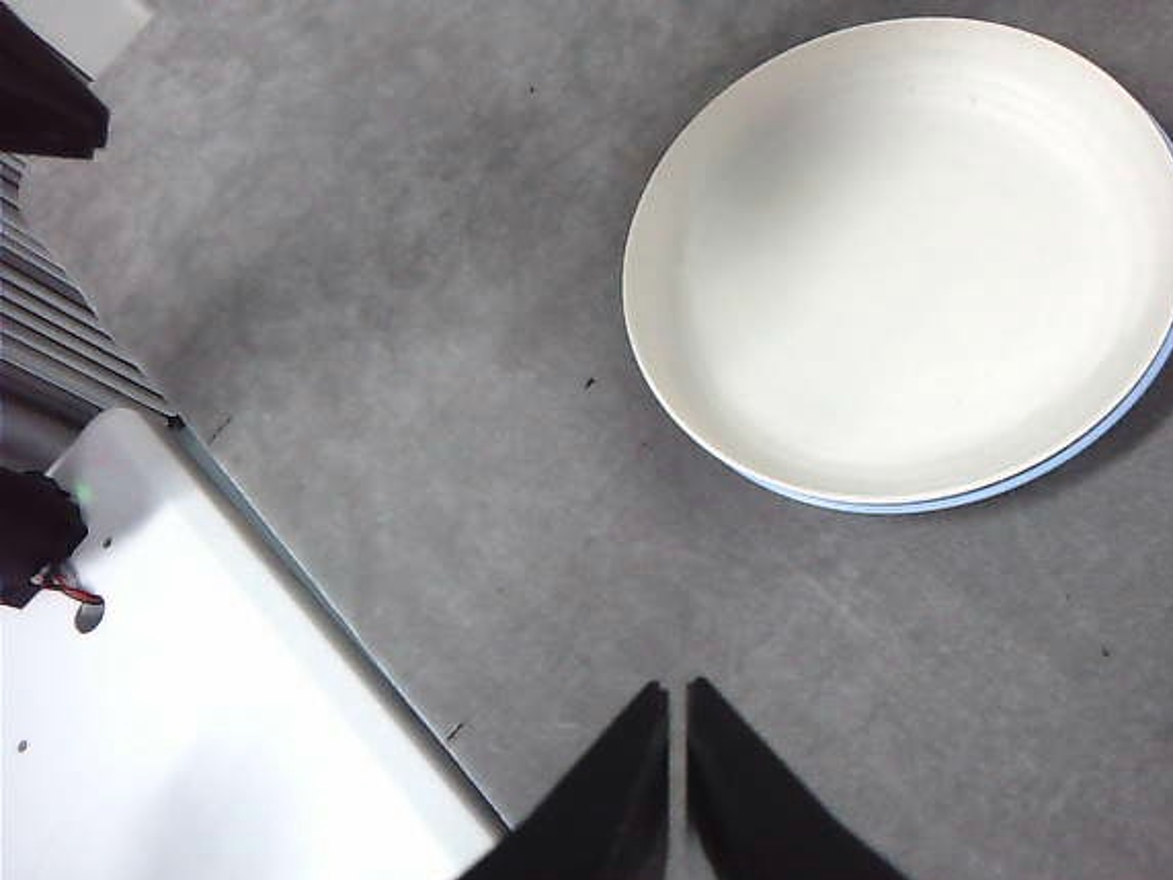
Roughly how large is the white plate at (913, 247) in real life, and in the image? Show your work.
Physical size ≈ 19.9 cm
Edge pixels: (718, 456), (1102, 72)
Size in the image = sqrt((1102 - 718)^2 + (456 - 72)^2) = 543 px
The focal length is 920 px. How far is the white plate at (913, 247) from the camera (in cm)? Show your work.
Distance from the camera = focal length * physical size / size in the image = 920 * 19.9 / 543 = 33.7 cm
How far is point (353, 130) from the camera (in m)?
0.526
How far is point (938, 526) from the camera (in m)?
0.336
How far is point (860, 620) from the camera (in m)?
0.334
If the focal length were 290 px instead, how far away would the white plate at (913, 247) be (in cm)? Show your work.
Distance from the camera = focal length * physical size / size in the image = 290 * 19.9 / 543 = 10.6 cm
